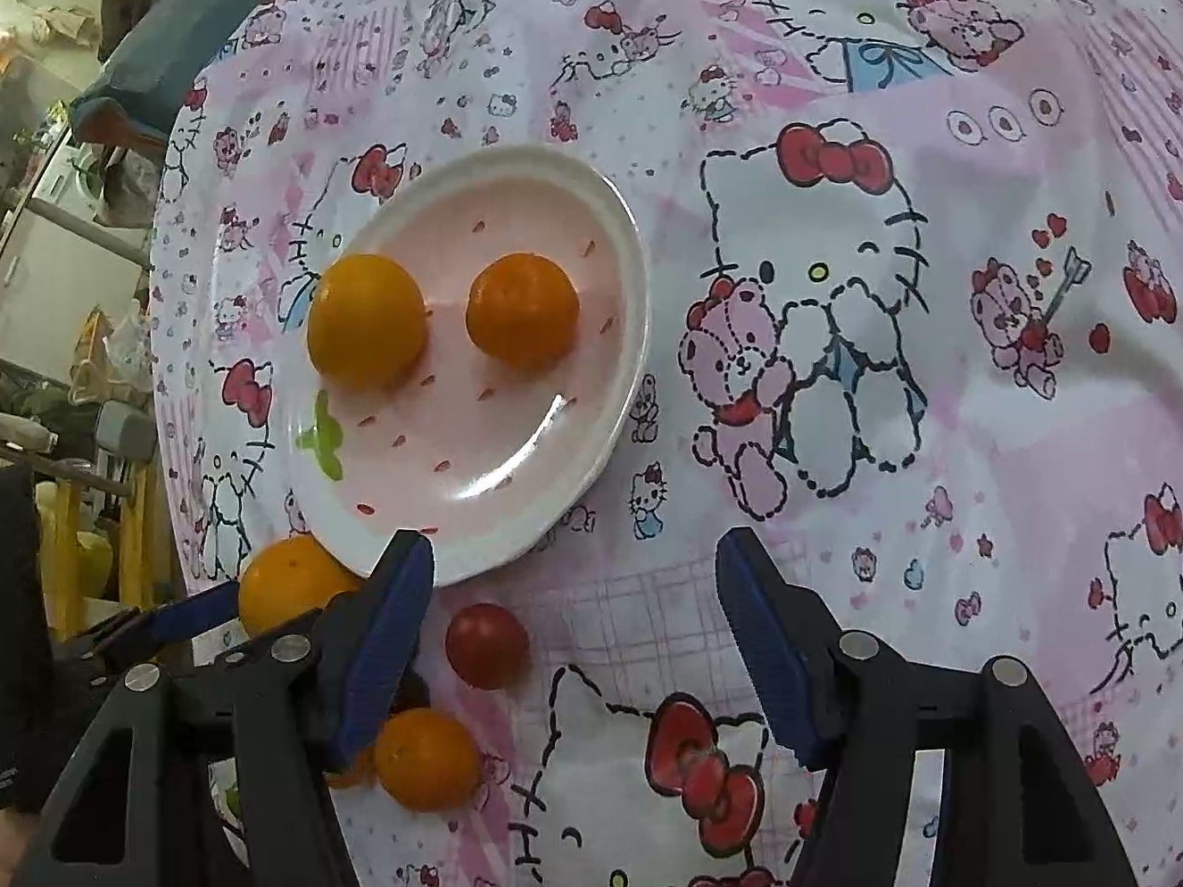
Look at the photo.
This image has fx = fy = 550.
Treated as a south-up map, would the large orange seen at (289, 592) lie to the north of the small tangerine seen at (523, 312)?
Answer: Yes.
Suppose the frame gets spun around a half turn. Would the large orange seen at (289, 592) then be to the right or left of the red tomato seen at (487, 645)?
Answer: Right.
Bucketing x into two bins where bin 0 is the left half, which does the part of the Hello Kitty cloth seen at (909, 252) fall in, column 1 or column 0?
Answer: Column 1.
